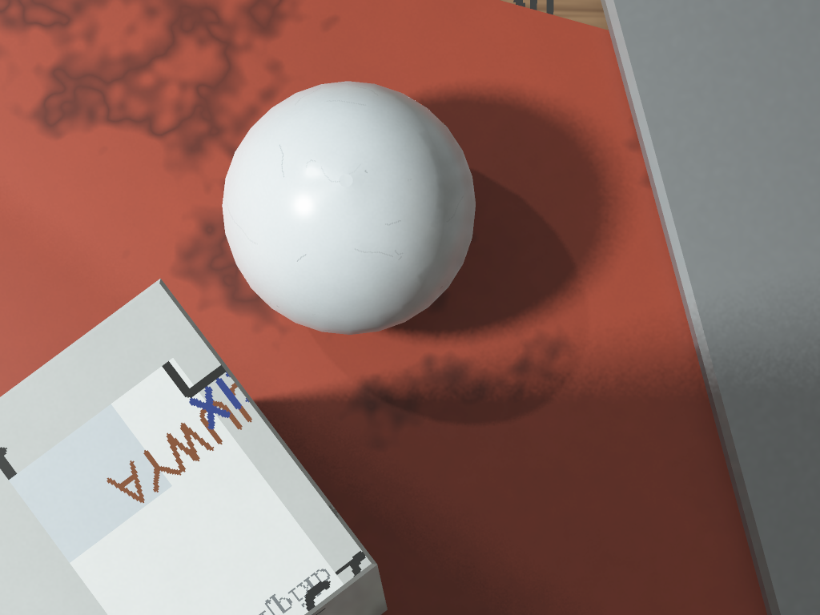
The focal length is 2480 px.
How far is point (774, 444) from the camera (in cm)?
66.5
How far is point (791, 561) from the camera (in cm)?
66.0
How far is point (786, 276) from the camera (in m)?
0.673
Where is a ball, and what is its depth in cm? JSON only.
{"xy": [349, 207], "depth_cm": 62.1}
